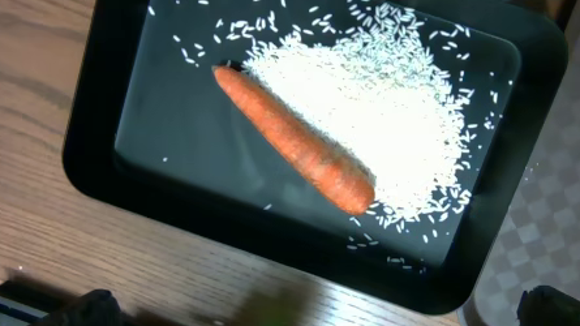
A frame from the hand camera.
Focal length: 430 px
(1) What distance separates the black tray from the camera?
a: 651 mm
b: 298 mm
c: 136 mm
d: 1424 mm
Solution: b
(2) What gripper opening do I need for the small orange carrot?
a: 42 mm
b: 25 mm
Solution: b
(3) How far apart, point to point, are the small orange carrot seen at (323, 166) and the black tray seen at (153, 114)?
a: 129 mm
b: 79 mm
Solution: a
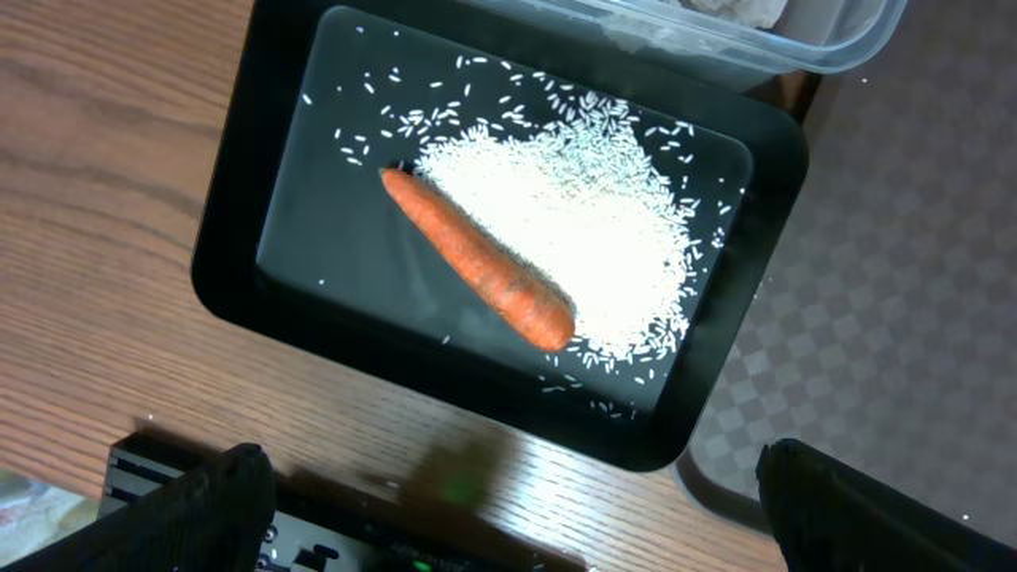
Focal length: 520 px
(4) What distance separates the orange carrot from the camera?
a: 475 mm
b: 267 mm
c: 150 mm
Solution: b
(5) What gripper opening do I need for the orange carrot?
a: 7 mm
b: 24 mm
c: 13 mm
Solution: b
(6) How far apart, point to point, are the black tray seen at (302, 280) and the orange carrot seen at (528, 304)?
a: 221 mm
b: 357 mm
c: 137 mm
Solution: c
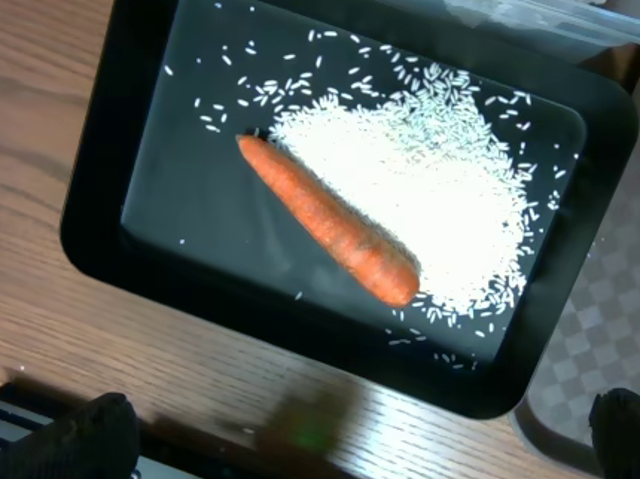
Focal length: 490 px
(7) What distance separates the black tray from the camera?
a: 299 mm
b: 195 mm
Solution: a
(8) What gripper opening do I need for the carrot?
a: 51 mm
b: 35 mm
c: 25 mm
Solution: c
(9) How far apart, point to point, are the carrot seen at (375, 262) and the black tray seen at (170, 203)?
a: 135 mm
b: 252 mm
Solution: a
